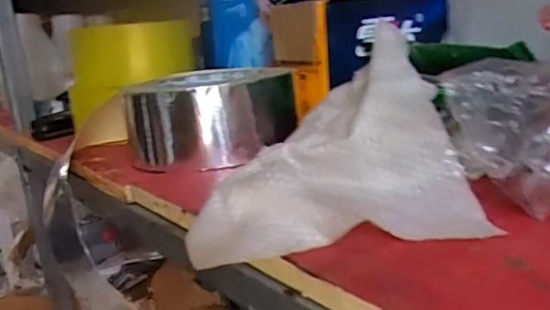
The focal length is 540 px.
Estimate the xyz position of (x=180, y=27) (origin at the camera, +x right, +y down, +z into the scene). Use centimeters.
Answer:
(-8.5, -11.5, 48.8)

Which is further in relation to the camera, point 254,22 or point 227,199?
point 254,22

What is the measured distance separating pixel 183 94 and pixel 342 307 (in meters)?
0.18

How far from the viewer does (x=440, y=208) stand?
23.0 cm

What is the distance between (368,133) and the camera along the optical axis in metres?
0.24

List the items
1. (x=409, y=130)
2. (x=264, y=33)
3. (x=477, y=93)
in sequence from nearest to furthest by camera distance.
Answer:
(x=477, y=93) → (x=409, y=130) → (x=264, y=33)

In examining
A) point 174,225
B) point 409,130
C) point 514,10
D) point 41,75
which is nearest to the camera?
point 409,130

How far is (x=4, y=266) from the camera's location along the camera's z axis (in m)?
1.15

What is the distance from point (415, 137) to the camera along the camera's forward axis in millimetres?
250

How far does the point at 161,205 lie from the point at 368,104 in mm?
124

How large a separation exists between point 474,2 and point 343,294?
0.30 m

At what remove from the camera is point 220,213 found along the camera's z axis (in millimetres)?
235

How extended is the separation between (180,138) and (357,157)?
138 millimetres

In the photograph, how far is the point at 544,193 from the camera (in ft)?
0.74

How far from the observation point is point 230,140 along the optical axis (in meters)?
0.34

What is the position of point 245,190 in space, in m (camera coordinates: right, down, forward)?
(-0.013, 0.015, 0.234)

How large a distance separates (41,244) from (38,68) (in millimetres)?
311

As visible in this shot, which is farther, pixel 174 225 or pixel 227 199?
pixel 174 225

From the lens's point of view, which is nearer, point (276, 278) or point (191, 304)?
point (276, 278)

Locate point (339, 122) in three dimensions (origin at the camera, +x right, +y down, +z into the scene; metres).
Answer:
(0.031, -0.016, 0.258)

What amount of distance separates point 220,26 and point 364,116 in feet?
0.94

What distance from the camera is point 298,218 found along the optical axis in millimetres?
220

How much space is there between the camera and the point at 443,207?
0.756 feet
